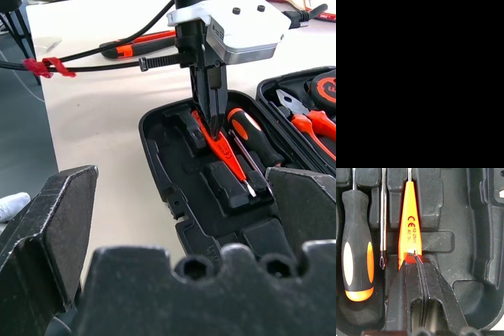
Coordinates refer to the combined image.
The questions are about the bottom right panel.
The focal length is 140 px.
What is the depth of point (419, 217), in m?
0.104
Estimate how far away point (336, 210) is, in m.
0.099
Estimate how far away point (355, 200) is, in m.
0.098
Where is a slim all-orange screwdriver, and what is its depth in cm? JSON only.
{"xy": [411, 227], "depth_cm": 10.3}
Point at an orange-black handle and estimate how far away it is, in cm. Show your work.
Pixel: (356, 262)
Opposite edges: (342, 245), (372, 243)
Size in the image = √((372 - 342)² + (245 - 243)²) = 30 px
Physical size ≈ 2.1 cm
Depth = focal length · physical size / size in the image = 140 · 2.1 / 30 = 9.8 cm
